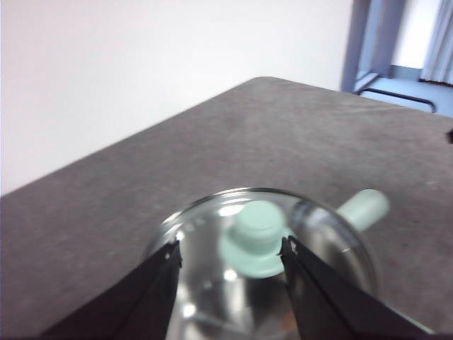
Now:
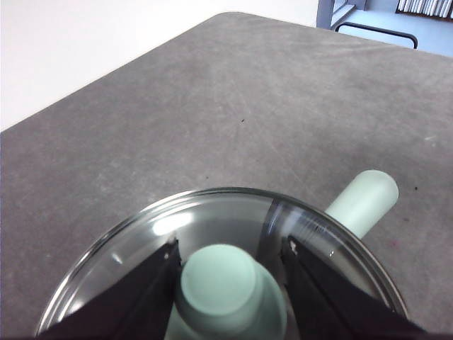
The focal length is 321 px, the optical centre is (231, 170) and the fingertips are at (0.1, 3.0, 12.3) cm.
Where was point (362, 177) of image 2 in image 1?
[359, 193]
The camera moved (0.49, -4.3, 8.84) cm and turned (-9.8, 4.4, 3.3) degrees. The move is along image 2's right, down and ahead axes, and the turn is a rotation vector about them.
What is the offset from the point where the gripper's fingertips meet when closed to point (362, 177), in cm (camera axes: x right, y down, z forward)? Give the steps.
In image 1: (359, 193)
Lens distortion: small
Without the rotation = (359, 193) rotated by (9.8, -4.4, -3.3) degrees = (331, 132)
Parallax in y = 132 - 177 = -45 px
Pixels from centre = 132 - 170 = -38 px
Depth = (focal length * move down - pixels from centre * move ahead) / parallax = (321 * (-4.3) - (-38) * 8.84) / (-45) = (-1380.3 - (-335.92)) / (-45) = -1044.38 / (-45) = 23.2 cm
Right of the camera = (x - centre x) * depth / focal length = (362 - 231) * 23.2 / 321 = 9.5 cm
Down from the camera = (y - centre y) * depth / focal length = (177 - 170) * 23.2 / 321 = 0.5 cm
From the fingertips = (right, down, depth) - fingertips = (9.5, 0.5, 23.2) - (0.1, 3.0, 12.3) = (9.4, -2.5, 10.9) cm
Between the fingers? no
